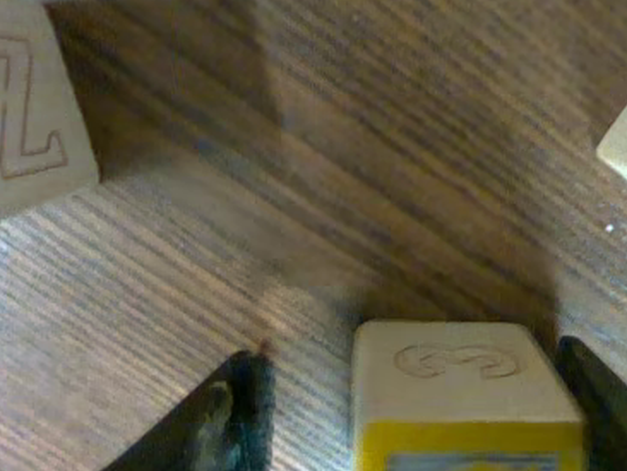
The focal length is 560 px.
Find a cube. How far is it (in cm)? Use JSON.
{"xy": [468, 422], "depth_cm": 6.9}
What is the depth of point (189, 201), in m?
0.094
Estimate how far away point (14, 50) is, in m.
0.075
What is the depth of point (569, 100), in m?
0.094
